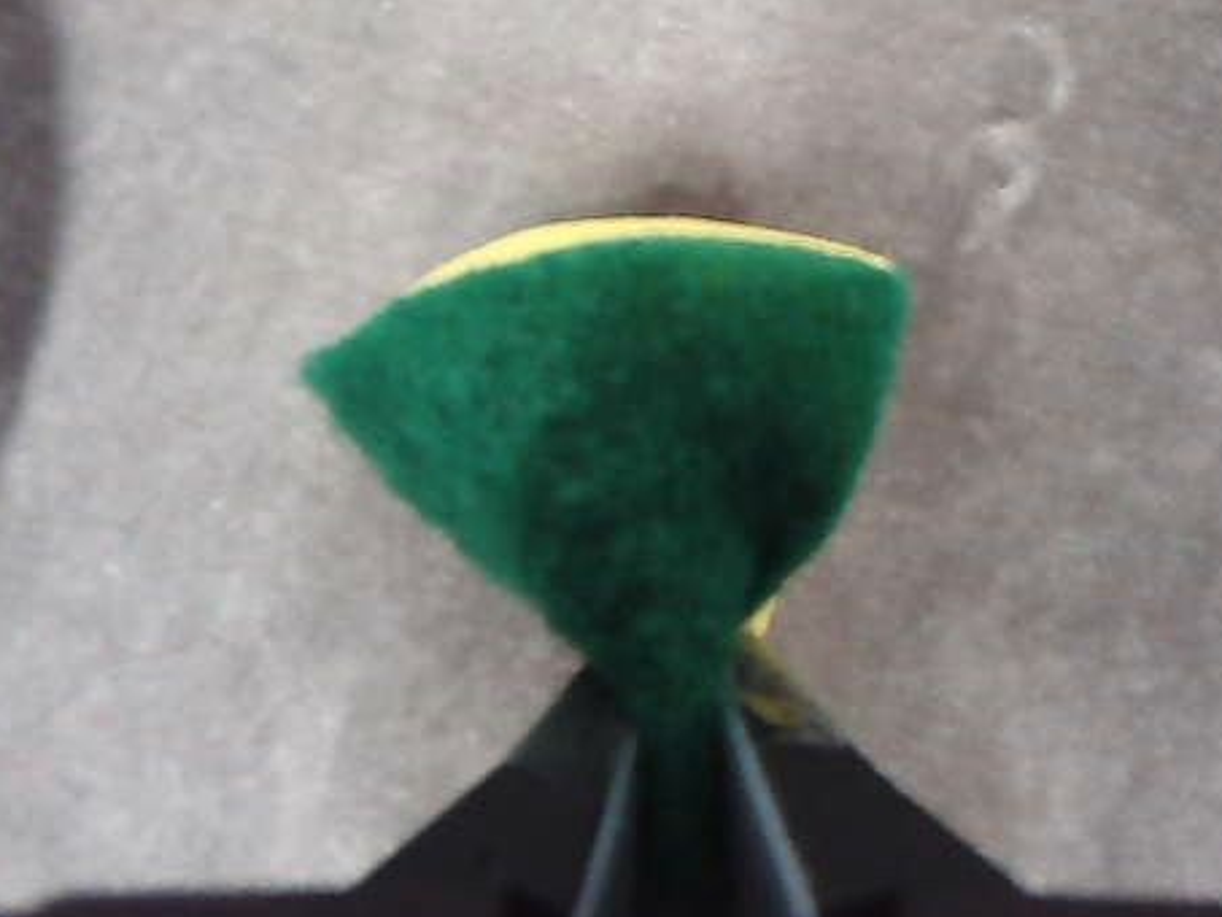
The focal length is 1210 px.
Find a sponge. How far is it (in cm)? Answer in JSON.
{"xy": [624, 405], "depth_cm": 11.5}
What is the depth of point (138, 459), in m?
0.154
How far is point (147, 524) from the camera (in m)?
0.154
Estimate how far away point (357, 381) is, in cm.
12.8
